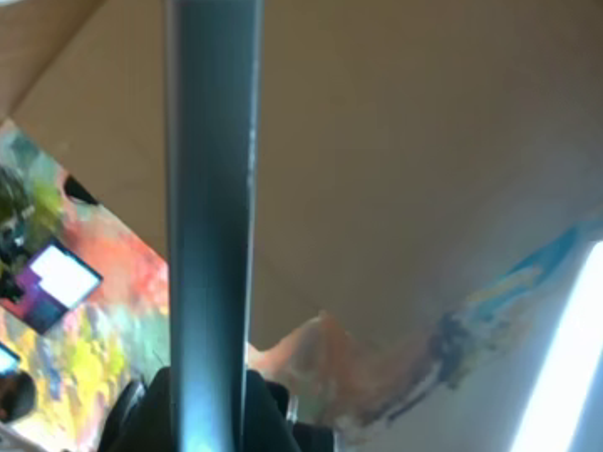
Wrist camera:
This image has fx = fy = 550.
Q: which is deeper the point at [71, 235] or the point at [340, 412]
A: point at [340, 412]
Q: Camera distance of the point at [215, 258] (m)? Leave out the unit.
A: 0.06
Q: Which of the point at [461, 287] and the point at [138, 339] is at the greater distance from the camera?
A: point at [138, 339]
Q: how far between the point at [533, 340] and the point at [461, 287]
[m] Leave out the unit.
A: 2.11
Q: How far does the point at [533, 340] lie from the point of view of this shot (m)? Leave out the unit.
A: 2.87
Q: Range to the point at [443, 5] (m)? Leave out the unit.
A: 0.82
